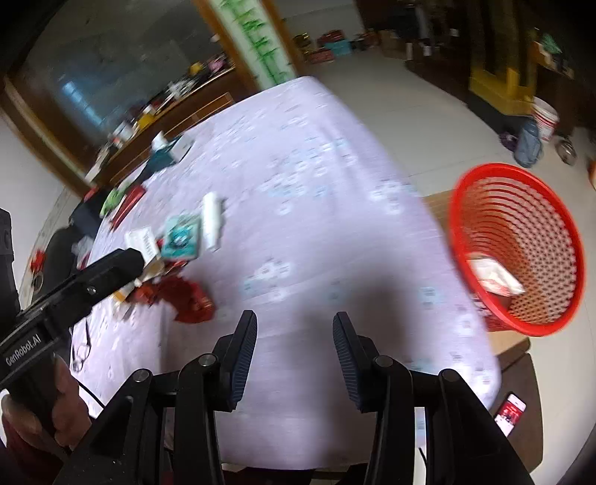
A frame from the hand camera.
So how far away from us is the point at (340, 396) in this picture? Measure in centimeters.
Approx. 17.3 centimeters.

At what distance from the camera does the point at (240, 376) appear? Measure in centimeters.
Approx. 7.5 centimeters.

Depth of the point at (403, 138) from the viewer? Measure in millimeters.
Approx. 1338 millimeters.

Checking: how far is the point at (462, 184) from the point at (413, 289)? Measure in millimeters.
Approx. 134 millimeters.

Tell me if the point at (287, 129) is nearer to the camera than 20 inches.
Yep.

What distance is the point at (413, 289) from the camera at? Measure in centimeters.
Approx. 19.2 centimeters.

